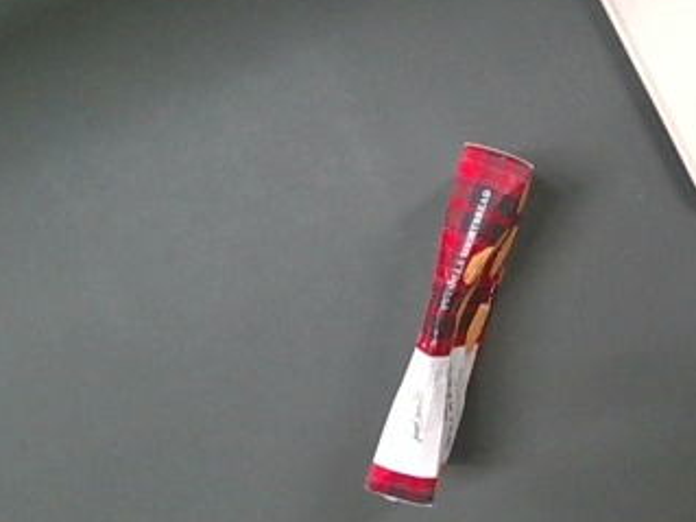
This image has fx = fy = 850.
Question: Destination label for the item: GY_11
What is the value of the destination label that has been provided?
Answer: GY_11

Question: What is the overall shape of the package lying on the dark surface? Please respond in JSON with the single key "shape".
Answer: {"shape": "elongated, pinched in the middle"}

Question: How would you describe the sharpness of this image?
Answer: Slightly soft and low in resolution

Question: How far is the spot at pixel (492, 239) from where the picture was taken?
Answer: 47.3 cm

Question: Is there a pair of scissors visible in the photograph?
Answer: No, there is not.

